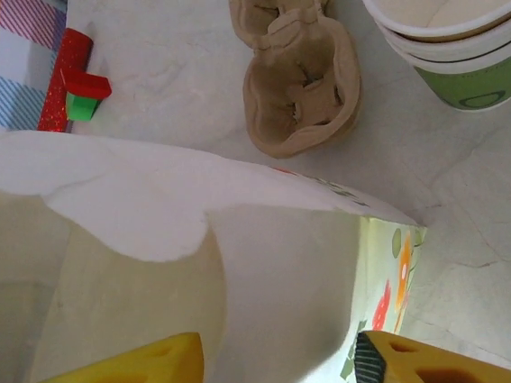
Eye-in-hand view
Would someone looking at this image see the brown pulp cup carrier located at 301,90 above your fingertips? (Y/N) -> Y
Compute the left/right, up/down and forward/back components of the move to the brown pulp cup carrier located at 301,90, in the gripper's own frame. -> 0.023 m to the right; 0.033 m up; 0.285 m forward
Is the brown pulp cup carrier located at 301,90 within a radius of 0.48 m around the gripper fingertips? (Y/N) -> Y
